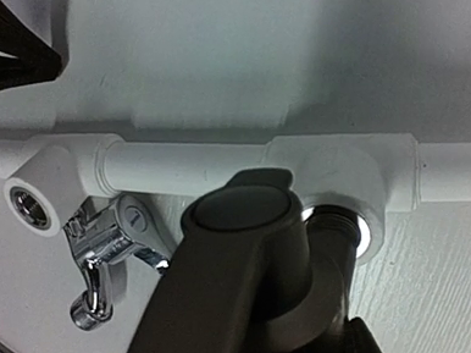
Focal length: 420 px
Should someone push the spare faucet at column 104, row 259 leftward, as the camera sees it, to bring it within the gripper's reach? No.
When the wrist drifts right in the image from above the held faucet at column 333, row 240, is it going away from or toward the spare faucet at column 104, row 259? Away from.
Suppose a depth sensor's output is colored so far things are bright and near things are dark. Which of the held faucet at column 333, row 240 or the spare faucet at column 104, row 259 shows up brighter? The spare faucet.
